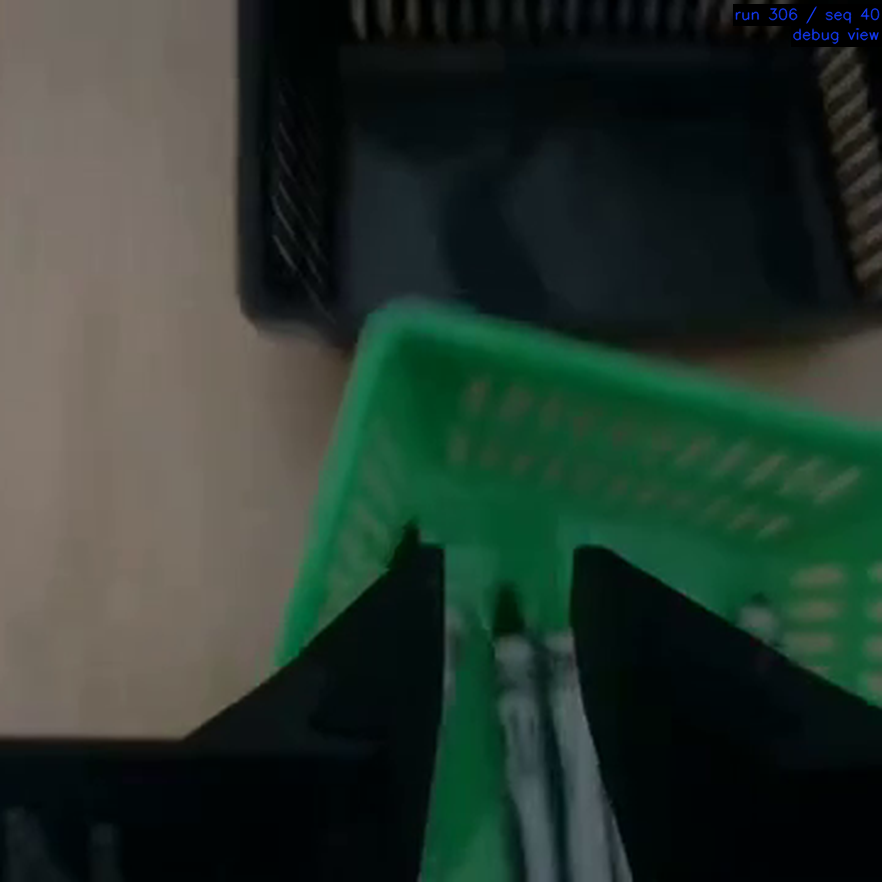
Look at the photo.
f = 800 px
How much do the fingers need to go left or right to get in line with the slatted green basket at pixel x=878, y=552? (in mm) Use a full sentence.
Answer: To line the gripper up with the slatted green basket at pixel x=878, y=552, it needs to move 74 millimetres right.
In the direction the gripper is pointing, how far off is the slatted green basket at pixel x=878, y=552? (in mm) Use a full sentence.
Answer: To be level with the slatted green basket at pixel x=878, y=552, the gripper must still advance 40 millimetres.
